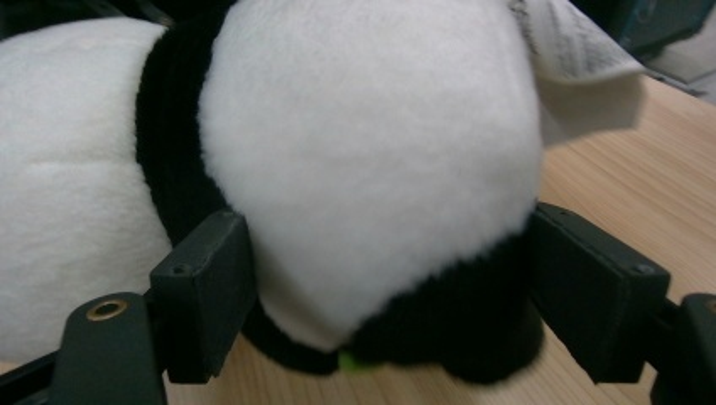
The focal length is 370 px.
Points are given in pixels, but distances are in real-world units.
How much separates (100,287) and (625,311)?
0.441 ft

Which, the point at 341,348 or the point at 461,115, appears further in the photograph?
the point at 341,348

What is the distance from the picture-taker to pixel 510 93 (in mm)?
82

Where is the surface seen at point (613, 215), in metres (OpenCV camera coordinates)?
(0.172, 0.009, 0.244)

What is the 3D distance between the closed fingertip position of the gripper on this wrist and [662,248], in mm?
213

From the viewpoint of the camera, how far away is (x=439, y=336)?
4.00 inches

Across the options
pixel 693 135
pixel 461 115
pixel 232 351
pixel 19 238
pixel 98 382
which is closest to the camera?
pixel 98 382

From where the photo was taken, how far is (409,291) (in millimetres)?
97

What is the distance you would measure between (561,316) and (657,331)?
1.8cm

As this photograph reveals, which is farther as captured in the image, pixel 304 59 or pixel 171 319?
pixel 304 59

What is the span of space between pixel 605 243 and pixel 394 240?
4.5cm

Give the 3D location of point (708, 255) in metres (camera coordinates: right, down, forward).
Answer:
(0.210, 0.032, 0.219)

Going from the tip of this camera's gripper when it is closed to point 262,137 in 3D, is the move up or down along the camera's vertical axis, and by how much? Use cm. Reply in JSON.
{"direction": "up", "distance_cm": 2.4}

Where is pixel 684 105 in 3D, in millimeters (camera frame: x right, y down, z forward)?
(279, -83, 311)

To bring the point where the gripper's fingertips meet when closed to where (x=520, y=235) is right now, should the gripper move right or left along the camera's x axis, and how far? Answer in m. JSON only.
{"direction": "right", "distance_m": 0.030}

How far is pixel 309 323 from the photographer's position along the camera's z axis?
0.108m

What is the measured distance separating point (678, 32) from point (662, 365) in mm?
2052

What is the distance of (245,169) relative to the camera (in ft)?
0.325

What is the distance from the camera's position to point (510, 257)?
0.087 meters

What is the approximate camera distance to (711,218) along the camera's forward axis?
0.236 m

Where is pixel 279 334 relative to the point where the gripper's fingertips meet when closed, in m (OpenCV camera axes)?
(-0.034, 0.036, 0.004)

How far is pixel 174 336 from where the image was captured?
0.210 feet

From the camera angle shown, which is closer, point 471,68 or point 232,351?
point 471,68

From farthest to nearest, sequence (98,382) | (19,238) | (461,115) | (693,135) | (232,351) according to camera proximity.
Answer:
(693,135) → (232,351) → (19,238) → (461,115) → (98,382)

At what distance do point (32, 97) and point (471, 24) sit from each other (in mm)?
129

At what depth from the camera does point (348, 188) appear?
0.093 metres

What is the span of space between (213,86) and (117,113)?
3.4 cm
